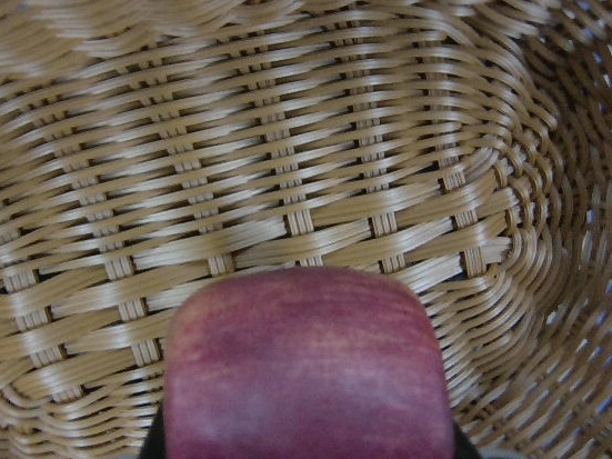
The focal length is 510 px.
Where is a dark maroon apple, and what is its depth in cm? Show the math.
Pixel: (307, 389)
Endpoints: (167, 382), (444, 382)
Size in pixels = 444 − 167 = 277 px
Actual size ≈ 6.9 cm
Distance from the camera = focal length × actual size / size in pixels = 510 × 6.9 / 277 = 12.7 cm
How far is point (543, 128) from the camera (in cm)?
19.4
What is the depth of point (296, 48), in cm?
17.0
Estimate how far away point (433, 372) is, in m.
0.129
